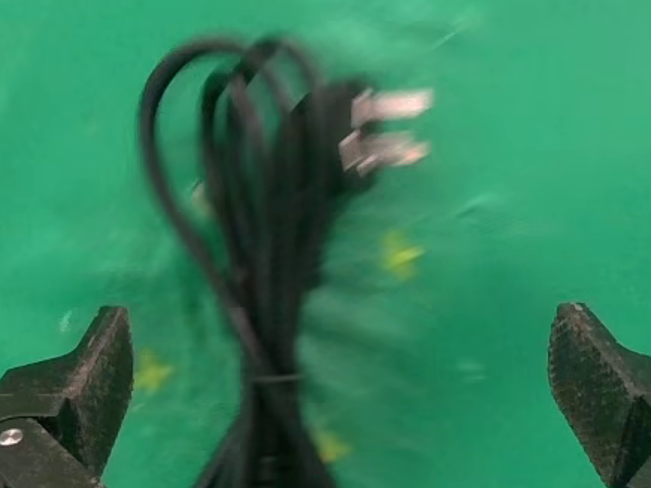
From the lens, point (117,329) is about 146 millimetres away.
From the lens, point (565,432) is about 204 millimetres away.
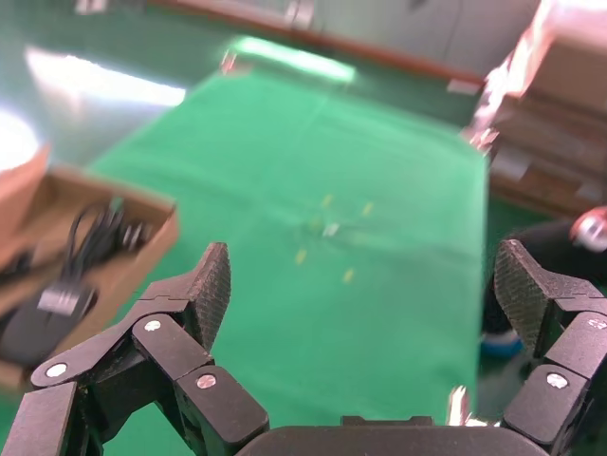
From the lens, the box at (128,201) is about 537 millimetres away.
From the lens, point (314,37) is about 3112 millimetres away.
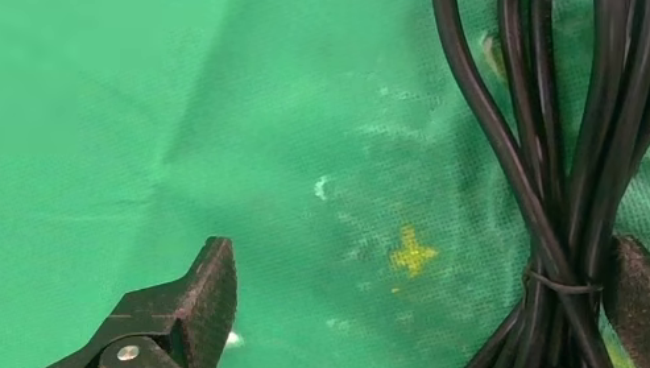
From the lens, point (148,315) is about 121 millimetres away.
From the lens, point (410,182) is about 168 millimetres away.
